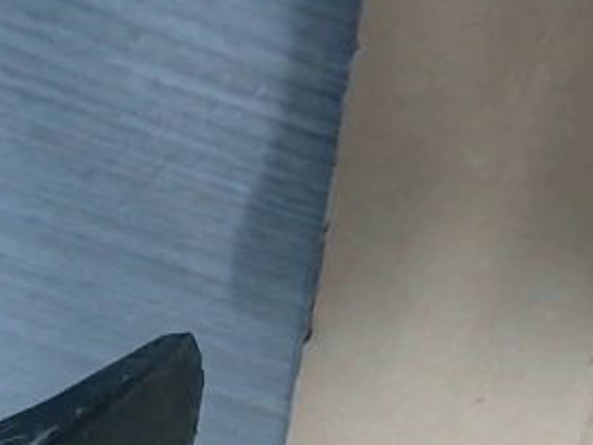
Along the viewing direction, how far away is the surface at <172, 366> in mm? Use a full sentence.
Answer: The surface at <172, 366> has a depth from the camera of 138 mm.
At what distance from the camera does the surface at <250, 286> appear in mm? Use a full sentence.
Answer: The camera sees the surface at <250, 286> at a depth of 165 mm.
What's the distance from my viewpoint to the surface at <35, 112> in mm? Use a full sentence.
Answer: Seen from the camera, the surface at <35, 112> lies at a depth of 156 mm.
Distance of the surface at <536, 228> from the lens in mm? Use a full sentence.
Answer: The distance from the camera to the surface at <536, 228> is 144 mm.
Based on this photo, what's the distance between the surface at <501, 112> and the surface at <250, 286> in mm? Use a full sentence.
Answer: The surface at <250, 286> lies at a distance from the surface at <501, 112> of about 60 mm.
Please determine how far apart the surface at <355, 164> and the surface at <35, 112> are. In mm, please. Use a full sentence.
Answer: In the real scene, the surface at <355, 164> and the surface at <35, 112> are separated by 57 mm, point to point.
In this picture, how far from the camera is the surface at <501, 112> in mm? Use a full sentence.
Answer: From the look of it, the surface at <501, 112> is 135 mm from the camera.
